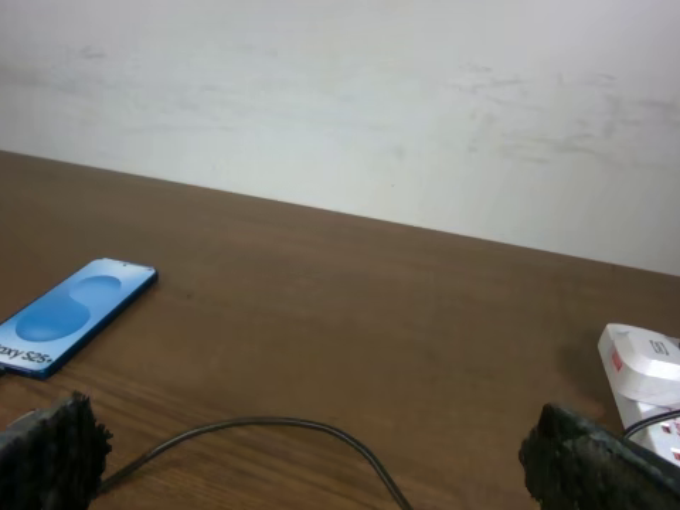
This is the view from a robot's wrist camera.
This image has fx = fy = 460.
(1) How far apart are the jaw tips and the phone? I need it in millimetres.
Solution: 346
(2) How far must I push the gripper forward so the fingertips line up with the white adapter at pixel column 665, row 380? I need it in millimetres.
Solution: 176
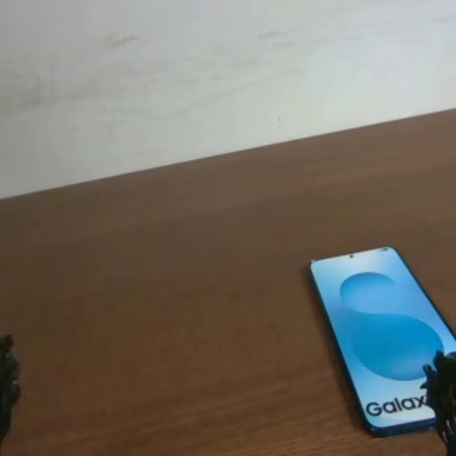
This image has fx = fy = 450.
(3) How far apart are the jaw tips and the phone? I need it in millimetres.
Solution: 242
